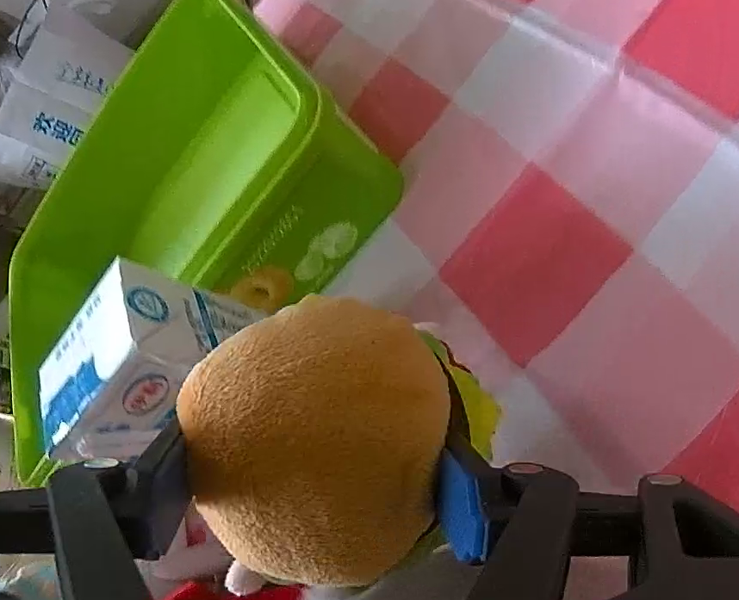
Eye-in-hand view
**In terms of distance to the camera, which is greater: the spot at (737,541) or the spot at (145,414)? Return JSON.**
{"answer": "spot at (145,414)"}

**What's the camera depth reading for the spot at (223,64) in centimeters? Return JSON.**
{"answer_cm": 38.2}

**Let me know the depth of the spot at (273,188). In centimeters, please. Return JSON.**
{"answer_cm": 22.5}

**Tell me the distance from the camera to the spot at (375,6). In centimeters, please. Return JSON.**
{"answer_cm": 32.6}

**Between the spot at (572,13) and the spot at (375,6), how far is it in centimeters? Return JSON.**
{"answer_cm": 12.8}

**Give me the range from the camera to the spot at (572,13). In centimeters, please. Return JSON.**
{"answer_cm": 23.6}

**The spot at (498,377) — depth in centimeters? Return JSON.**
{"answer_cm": 21.5}

